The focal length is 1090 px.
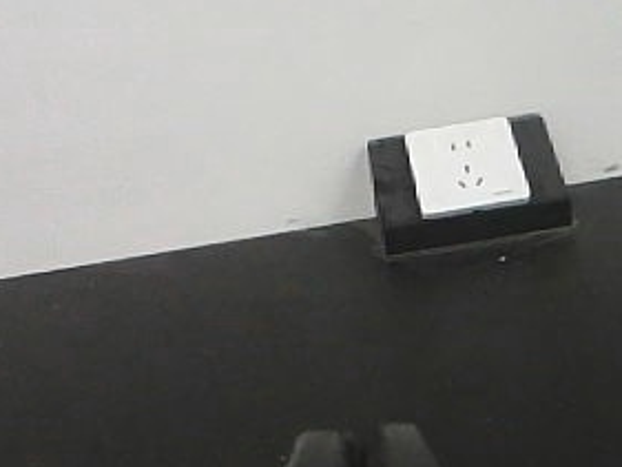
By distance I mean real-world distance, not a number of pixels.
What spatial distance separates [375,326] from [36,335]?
25.3 centimetres

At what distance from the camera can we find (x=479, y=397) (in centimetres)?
61.9

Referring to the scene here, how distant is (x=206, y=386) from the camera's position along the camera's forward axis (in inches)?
27.11

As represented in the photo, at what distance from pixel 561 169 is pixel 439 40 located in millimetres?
141

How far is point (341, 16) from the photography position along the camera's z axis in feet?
2.794

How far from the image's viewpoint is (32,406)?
0.702m

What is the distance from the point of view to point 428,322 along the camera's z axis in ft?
2.359

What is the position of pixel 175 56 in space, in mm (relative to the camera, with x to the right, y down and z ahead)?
(-105, -140, 859)

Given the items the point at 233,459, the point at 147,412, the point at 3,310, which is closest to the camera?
the point at 233,459

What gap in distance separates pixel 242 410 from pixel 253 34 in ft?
1.088

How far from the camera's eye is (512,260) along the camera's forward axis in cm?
78.7

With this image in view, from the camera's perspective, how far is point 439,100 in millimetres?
880

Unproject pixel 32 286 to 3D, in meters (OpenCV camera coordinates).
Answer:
(-0.224, 0.042, 0.888)

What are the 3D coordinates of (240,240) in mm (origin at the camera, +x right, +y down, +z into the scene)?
(-58, 5, 910)

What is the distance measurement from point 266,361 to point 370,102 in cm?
26.8

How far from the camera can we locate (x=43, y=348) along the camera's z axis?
2.550 feet

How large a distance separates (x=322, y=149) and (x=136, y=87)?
0.156 metres

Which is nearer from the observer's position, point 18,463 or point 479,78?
point 18,463

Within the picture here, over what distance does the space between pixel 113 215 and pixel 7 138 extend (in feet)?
0.339

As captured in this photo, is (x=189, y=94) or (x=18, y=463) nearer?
(x=18, y=463)

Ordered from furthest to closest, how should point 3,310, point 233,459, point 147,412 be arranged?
point 3,310 > point 147,412 > point 233,459

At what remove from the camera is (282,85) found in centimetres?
87.1

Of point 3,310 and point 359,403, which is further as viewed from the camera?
point 3,310
